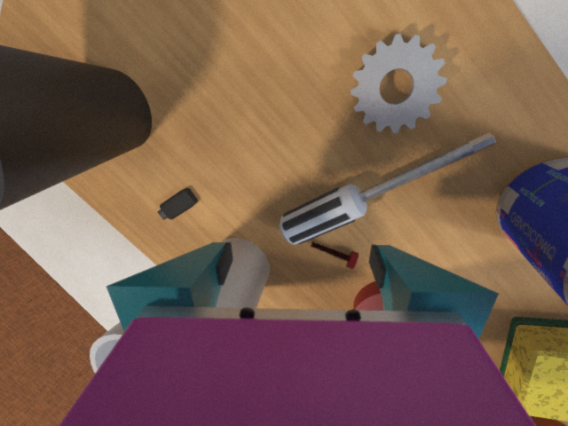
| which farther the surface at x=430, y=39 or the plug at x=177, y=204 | The plug at x=177, y=204 |
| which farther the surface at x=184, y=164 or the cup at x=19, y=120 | The surface at x=184, y=164 |
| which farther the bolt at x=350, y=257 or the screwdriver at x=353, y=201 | The bolt |
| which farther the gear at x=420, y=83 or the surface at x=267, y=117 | The surface at x=267, y=117 |
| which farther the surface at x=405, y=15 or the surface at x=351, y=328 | The surface at x=405, y=15 |
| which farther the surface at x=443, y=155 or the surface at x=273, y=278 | The surface at x=273, y=278 |
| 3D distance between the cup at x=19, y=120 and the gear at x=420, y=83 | 175 mm |
